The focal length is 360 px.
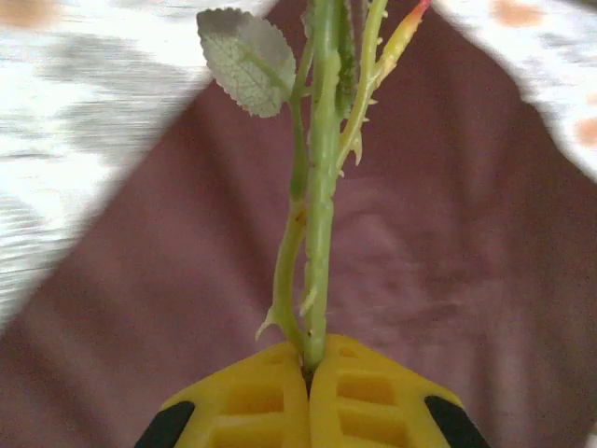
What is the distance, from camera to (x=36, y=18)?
22.9cm

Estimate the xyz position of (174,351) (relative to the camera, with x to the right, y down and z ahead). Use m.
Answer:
(-0.085, 0.084, 0.241)

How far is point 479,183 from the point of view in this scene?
1.198ft

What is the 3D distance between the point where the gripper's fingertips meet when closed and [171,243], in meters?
0.179

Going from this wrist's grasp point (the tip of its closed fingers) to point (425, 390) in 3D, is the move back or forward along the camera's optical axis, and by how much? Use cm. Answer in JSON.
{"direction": "back", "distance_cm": 2.9}

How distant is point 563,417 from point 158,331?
16.50 inches

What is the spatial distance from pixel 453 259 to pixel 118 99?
0.308 meters

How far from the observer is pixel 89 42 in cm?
23.9

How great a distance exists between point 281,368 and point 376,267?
24.3 centimetres

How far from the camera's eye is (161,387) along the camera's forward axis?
23.6cm

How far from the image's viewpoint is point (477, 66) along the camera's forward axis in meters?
0.381

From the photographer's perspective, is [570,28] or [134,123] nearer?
[134,123]

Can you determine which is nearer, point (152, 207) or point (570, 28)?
point (152, 207)

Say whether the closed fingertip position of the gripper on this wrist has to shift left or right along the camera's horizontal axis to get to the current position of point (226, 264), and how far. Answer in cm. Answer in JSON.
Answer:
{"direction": "left", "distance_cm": 5.6}

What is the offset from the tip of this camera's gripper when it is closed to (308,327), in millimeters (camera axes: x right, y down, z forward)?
(0, -12, -13)

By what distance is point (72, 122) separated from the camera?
23.0 cm

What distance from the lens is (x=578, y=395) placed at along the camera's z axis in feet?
1.285

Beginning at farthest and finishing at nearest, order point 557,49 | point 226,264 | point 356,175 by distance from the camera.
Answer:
point 557,49 > point 356,175 > point 226,264

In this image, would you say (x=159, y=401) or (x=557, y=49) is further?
(x=557, y=49)

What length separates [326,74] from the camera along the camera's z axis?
2.88 inches

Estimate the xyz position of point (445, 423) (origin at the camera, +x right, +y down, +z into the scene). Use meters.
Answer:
(0.022, 0.031, 0.056)

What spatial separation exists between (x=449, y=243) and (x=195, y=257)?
0.231 metres

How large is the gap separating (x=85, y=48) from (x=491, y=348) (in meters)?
0.419

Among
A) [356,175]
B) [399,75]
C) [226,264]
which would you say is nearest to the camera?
[226,264]

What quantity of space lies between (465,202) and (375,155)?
4.28 inches

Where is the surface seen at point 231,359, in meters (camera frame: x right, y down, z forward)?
(-0.049, 0.095, 0.255)

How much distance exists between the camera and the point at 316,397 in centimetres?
6.4
